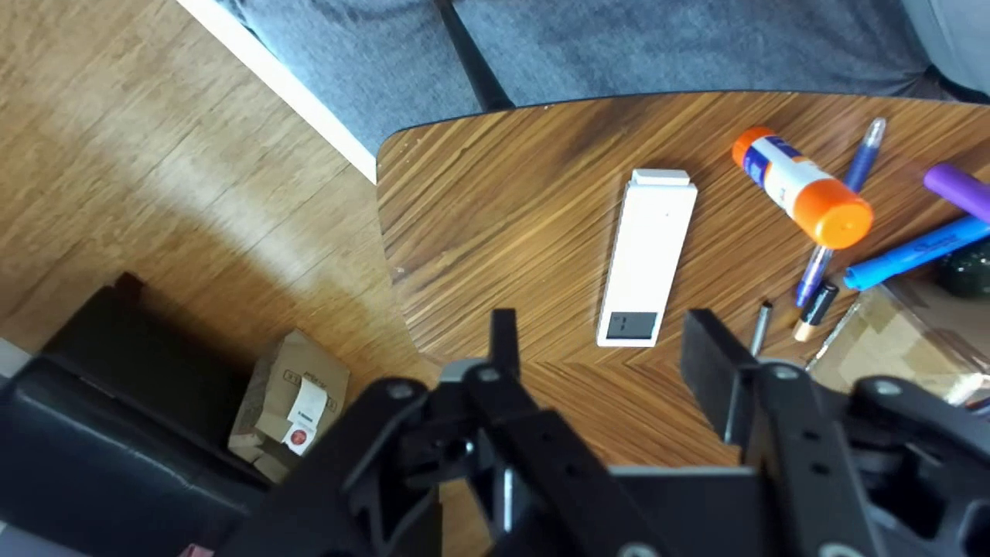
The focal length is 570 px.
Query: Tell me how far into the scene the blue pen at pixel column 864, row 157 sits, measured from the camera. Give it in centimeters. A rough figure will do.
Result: 35 cm
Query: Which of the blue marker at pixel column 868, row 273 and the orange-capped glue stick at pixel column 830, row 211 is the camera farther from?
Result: the blue marker
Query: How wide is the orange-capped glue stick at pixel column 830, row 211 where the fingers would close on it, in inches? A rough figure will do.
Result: 1 in
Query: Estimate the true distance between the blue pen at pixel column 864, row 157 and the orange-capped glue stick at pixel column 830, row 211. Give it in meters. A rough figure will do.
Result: 0.12 m
